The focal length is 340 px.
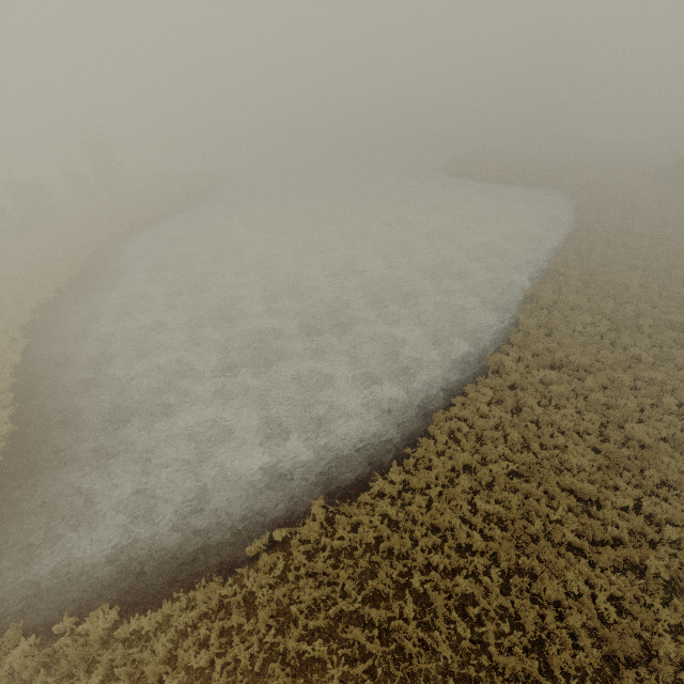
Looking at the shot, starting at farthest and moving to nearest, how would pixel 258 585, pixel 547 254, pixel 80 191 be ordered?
1. pixel 80 191
2. pixel 547 254
3. pixel 258 585

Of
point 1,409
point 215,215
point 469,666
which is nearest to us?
point 469,666

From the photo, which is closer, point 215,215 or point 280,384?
point 280,384

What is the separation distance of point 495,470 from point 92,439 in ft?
51.8

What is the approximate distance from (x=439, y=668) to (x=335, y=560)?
11.4 feet

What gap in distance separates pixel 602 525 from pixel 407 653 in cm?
716

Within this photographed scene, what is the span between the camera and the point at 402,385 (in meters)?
16.0

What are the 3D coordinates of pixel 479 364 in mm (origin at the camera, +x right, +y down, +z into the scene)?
(6714, 1123, 16719)

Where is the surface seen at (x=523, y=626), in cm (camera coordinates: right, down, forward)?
(463, 729, 875)

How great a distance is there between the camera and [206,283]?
25312 millimetres

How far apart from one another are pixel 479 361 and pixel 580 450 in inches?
228

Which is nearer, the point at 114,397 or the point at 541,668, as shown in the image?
the point at 541,668

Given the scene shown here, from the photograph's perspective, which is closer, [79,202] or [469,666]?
[469,666]

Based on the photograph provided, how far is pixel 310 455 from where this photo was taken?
13188 mm

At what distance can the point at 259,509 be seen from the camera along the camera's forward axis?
37.9ft

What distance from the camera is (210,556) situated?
411 inches

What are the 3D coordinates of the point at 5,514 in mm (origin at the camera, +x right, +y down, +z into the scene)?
(-11533, 5922, 11734)

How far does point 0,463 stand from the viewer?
1334cm

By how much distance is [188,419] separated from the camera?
14.9m
